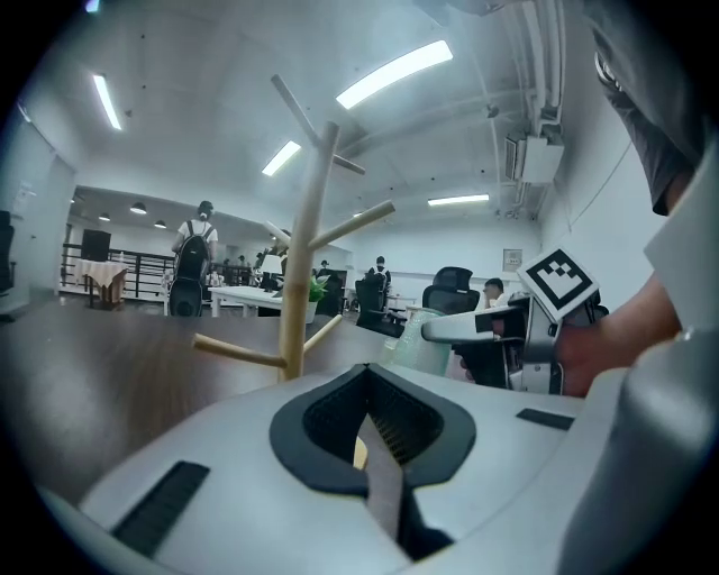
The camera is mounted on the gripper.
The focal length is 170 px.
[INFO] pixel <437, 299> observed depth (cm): 111.3
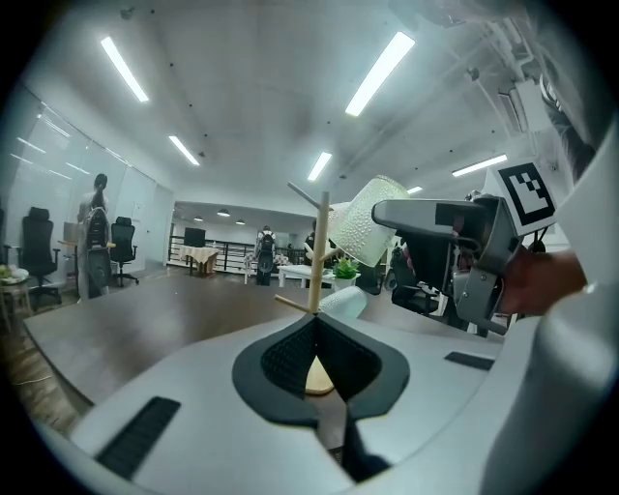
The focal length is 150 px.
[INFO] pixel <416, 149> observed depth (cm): 254.4
